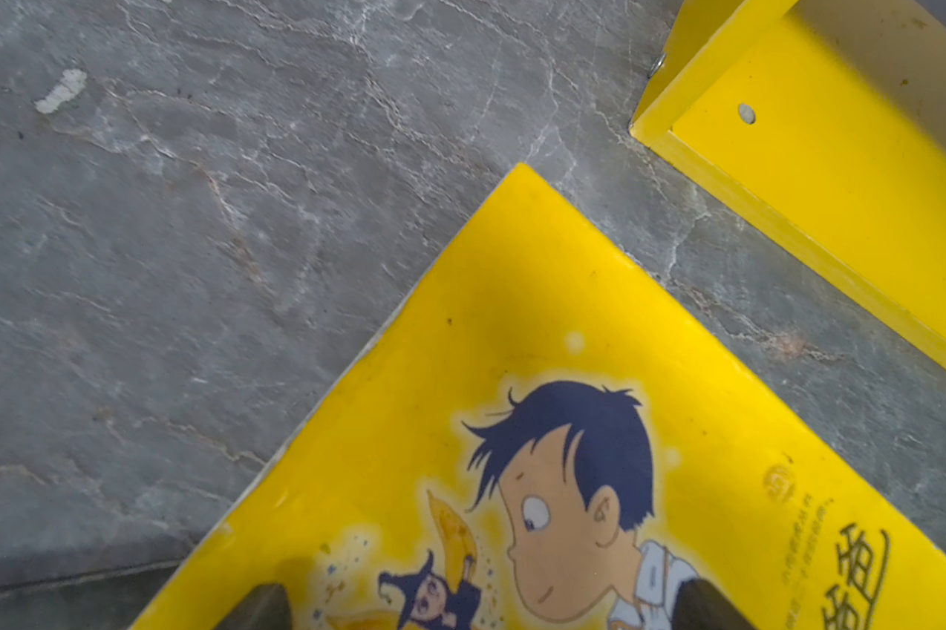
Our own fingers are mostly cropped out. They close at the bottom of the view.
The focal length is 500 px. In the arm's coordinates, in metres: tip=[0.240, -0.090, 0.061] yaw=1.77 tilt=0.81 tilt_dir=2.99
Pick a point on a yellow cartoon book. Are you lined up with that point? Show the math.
Yellow cartoon book: at (543, 458)
Spot straight below the gripper: (443, 602)
Error right in the image ≈ 0.024 m
Error up in the image ≈ 0.029 m
Image right, in the arm's axes = (cos(yaw), sin(yaw)) = (cos(1.77), sin(1.77)) = (-0.198, 0.980)
Image up, in the arm's axes = (-sin(yaw), cos(yaw)) = (-0.980, -0.198)
Move = error right × image right + error up × image up = 0.024 × (-0.198, 0.980) + 0.029 × (-0.980, -0.198) = (-0.033, 0.018) m
Goal = tip + move = (0.240, -0.090) + (-0.033, 0.018) = (0.207, -0.072) m
Distance to move = √((-0.033)² + 0.018²) = 0.038 m
Lined up (within 0.02 m)? 0.038 ≥ 0.02, so no
